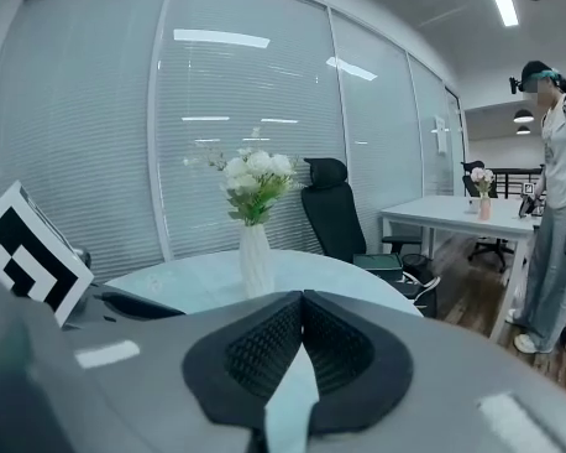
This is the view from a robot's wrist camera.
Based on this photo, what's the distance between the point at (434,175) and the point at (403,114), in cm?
90.5 cm
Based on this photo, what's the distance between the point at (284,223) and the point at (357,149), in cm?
72.0 cm
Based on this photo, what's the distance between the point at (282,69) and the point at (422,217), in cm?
124.5 cm
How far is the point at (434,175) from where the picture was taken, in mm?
1726 mm
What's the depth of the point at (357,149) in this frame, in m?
1.133 m
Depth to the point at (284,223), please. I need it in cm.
100.7 cm
